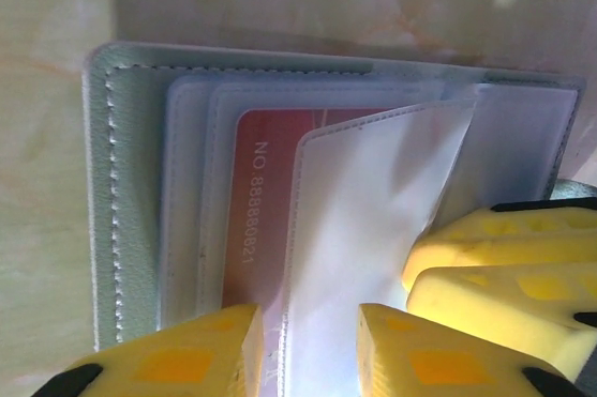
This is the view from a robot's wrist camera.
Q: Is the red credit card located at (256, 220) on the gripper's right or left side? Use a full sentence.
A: The side of the gripper that the red credit card located at (256, 220) is on is the left.
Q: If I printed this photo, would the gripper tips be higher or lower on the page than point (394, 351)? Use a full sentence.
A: In the photo, the gripper tips appear higher than point (394, 351).
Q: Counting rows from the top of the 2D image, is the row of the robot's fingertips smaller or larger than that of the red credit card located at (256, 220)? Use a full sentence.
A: The row number is larger for the robot's fingertips.
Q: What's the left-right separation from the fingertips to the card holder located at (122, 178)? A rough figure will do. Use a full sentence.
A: The arm's lateral step to align the jaws with the card holder located at (122, 178) is 3 centimetres left.
